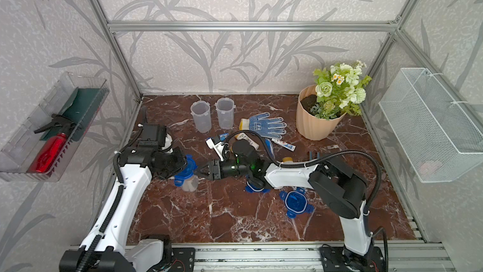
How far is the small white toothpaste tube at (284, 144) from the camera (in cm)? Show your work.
Actual size: about 11.4 cm
Edges: (271, 140), (296, 149)
Size in pixels = sqrt((296 - 271)^2 + (149 - 140)^2) = 27 px
Focal length: about 230 px
Depth = focal length * actual size / size in pixels = 230 * 11.4 / 27 = 97.1 cm
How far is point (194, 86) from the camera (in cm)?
124.6
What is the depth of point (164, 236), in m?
0.673
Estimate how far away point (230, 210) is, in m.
0.859
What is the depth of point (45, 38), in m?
0.685
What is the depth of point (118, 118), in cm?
109.0
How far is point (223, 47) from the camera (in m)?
1.063
